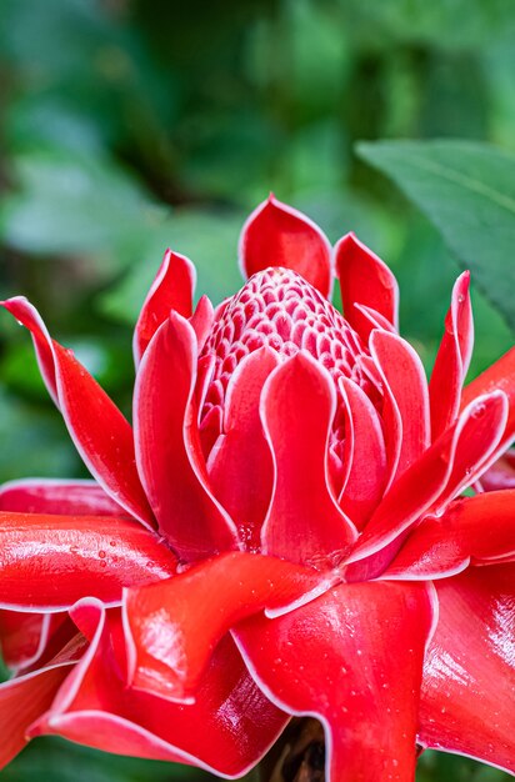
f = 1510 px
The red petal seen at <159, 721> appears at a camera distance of 0.351 m.
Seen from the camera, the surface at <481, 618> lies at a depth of 0.383 m.
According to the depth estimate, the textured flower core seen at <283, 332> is 0.401 m from the camera.
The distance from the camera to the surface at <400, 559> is 0.386 m.
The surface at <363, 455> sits 0.387 m from the camera.
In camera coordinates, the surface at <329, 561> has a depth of 0.385 m.
